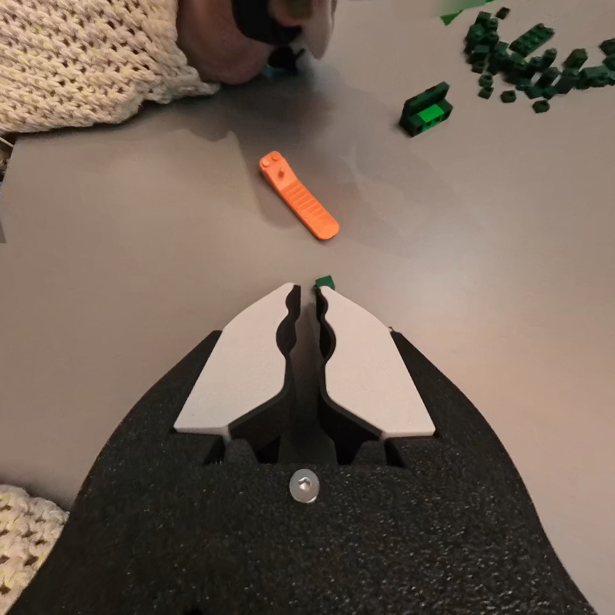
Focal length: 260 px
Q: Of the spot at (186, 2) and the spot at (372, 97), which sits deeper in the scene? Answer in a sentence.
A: Of the pair the spot at (186, 2) and the spot at (372, 97), the one farther out is the spot at (372, 97).
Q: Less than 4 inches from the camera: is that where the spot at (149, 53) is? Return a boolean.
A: False
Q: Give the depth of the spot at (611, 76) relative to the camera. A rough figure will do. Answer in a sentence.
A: The spot at (611, 76) lies at roughly 7 inches from the camera.
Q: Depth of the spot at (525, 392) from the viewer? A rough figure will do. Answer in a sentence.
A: In camera coordinates, the spot at (525, 392) has a depth of 5 inches.
